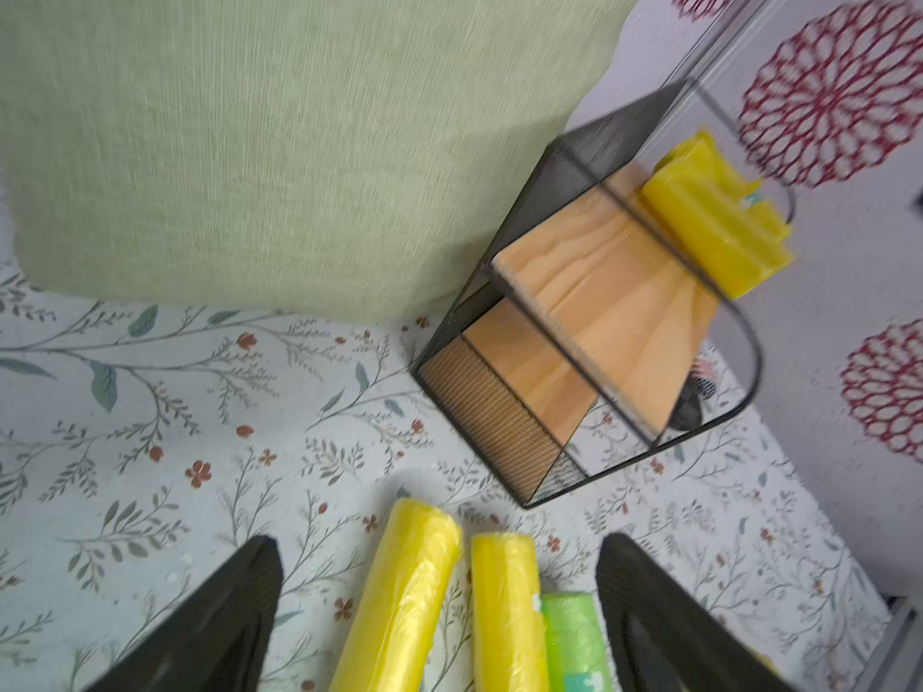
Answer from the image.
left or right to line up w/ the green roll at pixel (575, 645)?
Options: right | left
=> right
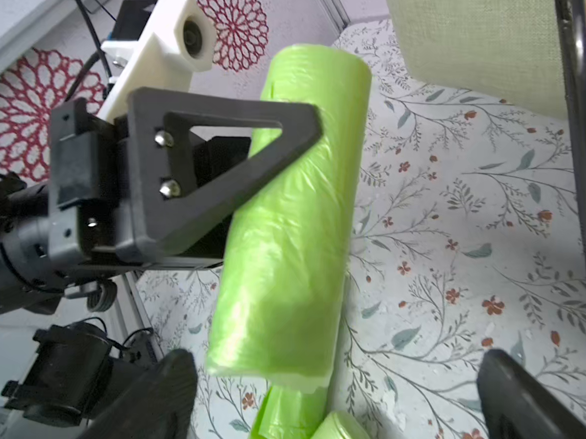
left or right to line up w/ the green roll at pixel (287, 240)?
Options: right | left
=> left
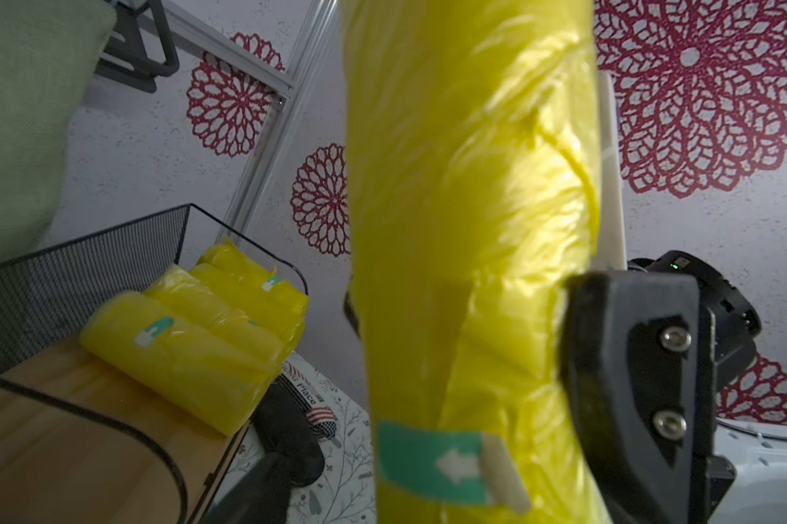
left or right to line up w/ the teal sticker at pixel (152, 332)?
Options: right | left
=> left
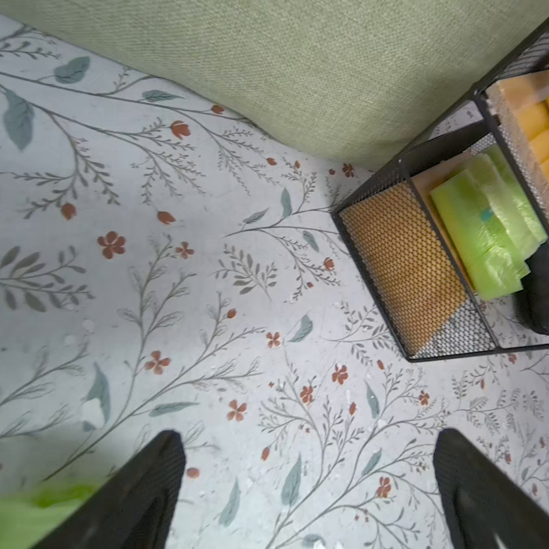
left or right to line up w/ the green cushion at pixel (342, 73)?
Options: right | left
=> right
